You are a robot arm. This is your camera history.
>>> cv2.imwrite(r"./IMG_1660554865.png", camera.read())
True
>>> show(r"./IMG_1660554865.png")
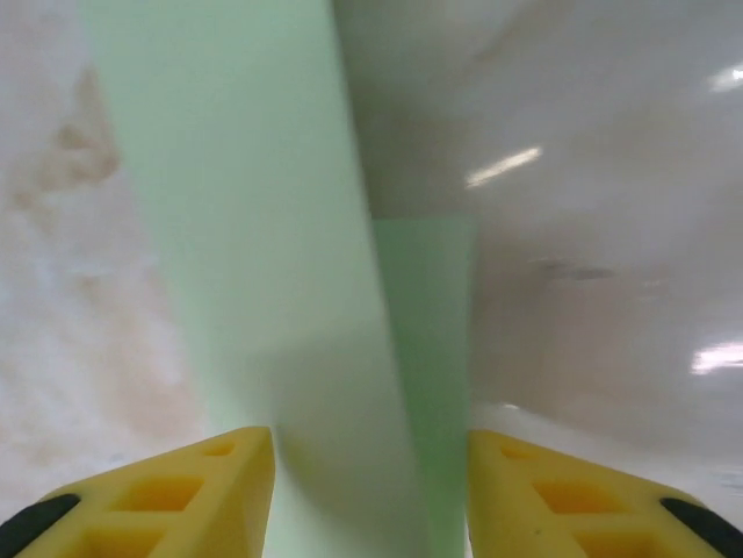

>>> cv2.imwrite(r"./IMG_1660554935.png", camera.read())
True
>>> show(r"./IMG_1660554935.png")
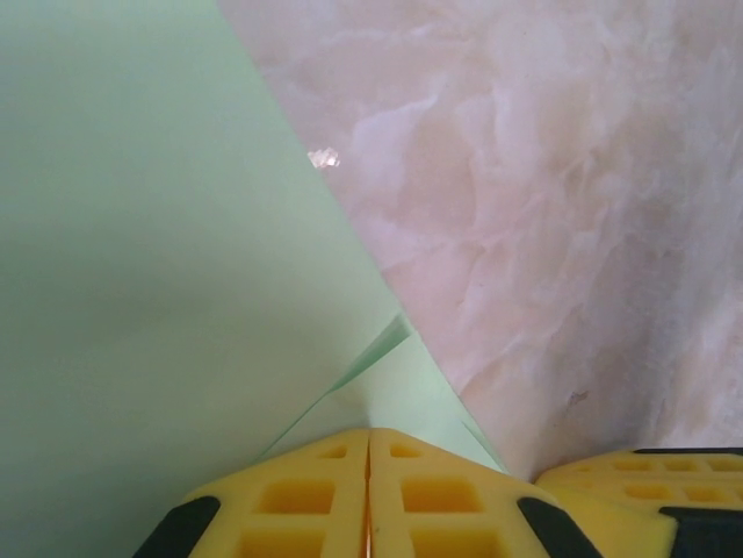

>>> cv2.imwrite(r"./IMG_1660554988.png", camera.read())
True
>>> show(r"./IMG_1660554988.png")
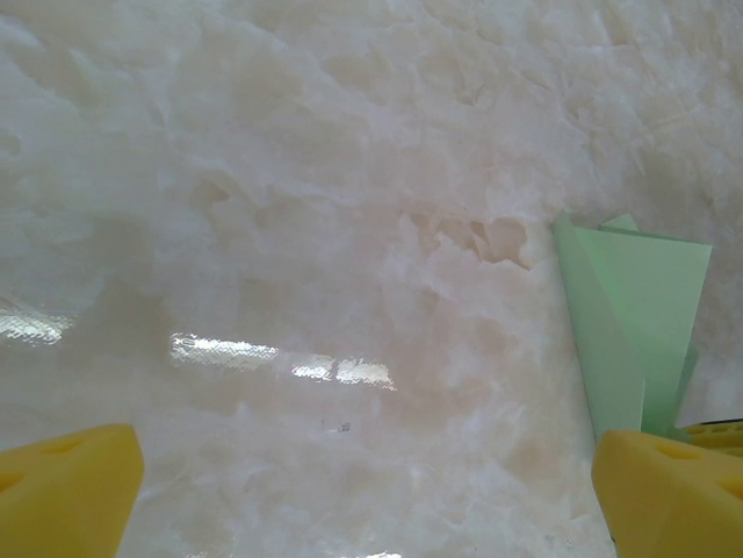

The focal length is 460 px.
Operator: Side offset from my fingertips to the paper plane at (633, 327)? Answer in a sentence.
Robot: Lining my fingers up with the paper plane at (633, 327) takes a sideways move of 5.6in to the right.
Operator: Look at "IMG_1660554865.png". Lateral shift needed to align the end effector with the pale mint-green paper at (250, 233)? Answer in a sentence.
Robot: The arm's lateral step to align the jaws with the pale mint-green paper at (250, 233) is 0.9in to the left.
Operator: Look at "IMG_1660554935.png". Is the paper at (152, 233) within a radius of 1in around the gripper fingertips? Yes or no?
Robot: No.
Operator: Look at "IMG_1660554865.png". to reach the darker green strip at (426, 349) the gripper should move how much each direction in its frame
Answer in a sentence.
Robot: Along the gripper's own axes, the darker green strip at (426, 349) is offset from the fingertips by 0.5in to the right, 0.5in up and 0.7in forward.
